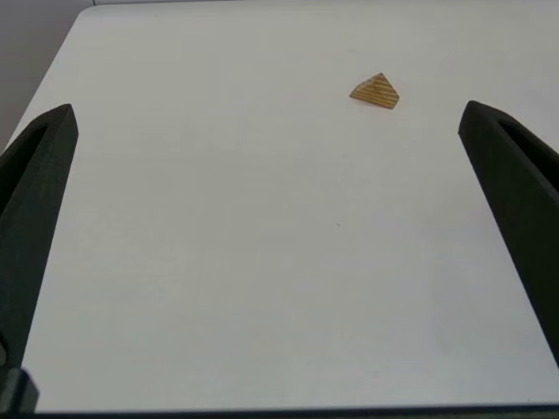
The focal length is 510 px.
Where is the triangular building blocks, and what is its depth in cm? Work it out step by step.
Position in the image: (376, 92)
Endpoints: (360, 83), (399, 96)
Apparent span = sqrt((399 - 360)**2 + (96 - 83)**2) = 41 px
Actual span ~ 4.3 cm
Distance = focal length * actual span / apparent span = 510 * 4.3 / 41 = 53.5 cm
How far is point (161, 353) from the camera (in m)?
0.34
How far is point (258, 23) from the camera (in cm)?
67.5
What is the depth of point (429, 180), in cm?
44.9
